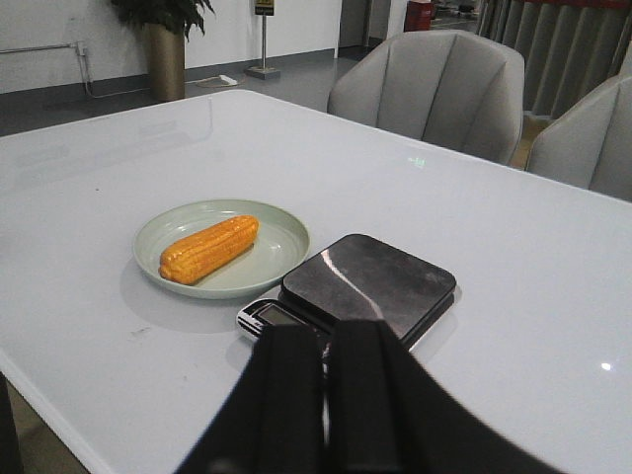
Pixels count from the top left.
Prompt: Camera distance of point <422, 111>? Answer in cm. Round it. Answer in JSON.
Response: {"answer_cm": 126}

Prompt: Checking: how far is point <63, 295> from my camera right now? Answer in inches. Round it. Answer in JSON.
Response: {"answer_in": 20}

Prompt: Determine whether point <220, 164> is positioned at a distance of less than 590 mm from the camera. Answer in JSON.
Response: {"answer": false}

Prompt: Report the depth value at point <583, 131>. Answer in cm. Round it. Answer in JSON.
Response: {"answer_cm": 102}

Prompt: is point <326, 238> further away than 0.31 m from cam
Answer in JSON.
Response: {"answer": true}

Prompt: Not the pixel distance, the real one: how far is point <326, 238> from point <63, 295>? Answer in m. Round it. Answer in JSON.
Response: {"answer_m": 0.30}

